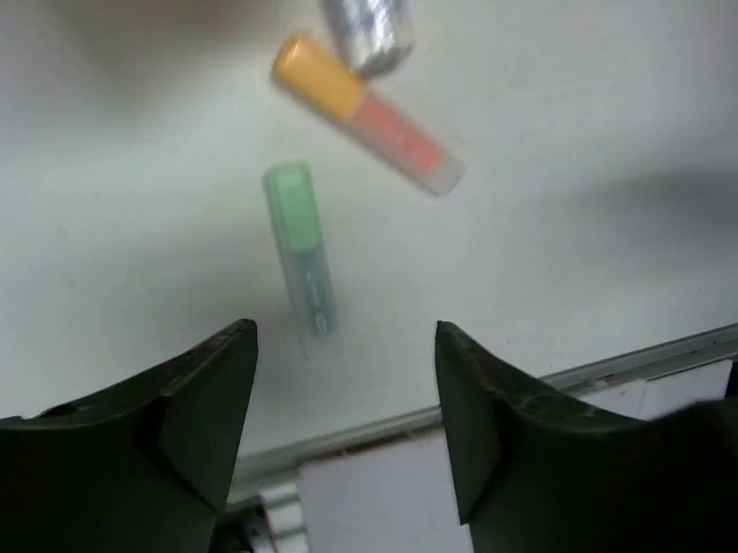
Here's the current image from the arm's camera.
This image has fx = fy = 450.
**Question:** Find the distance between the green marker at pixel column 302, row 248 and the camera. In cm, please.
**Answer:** 24.8 cm.

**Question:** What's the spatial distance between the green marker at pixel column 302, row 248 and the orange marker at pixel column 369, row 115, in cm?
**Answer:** 7.8 cm.

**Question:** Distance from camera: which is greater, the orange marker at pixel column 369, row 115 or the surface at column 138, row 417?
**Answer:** The orange marker at pixel column 369, row 115.

